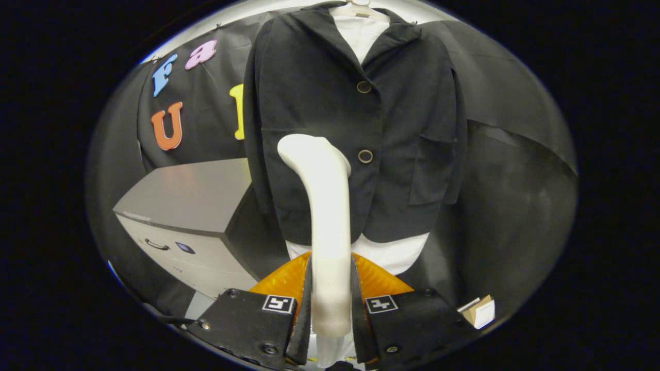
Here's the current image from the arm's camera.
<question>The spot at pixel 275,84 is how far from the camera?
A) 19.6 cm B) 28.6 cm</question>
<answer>A</answer>
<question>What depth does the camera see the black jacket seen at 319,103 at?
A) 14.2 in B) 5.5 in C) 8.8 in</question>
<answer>C</answer>
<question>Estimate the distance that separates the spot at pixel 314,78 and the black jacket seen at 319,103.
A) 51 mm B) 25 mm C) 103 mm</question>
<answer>A</answer>
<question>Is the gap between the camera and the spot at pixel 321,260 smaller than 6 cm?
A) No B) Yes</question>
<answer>A</answer>
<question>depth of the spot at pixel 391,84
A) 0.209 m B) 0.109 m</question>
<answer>A</answer>
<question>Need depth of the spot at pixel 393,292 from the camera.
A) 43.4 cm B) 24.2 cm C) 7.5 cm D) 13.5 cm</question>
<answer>C</answer>
